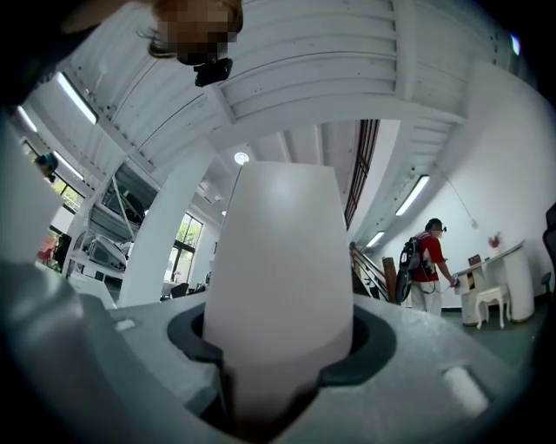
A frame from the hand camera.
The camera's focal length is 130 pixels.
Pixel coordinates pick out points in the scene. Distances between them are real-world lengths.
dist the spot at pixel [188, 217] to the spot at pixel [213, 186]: 2.35 m.
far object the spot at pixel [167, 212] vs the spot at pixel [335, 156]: The spot at pixel [335, 156].
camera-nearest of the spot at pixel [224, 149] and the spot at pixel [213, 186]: The spot at pixel [224, 149].
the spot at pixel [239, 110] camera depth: 1.29 m.
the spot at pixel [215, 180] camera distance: 6.57 m.
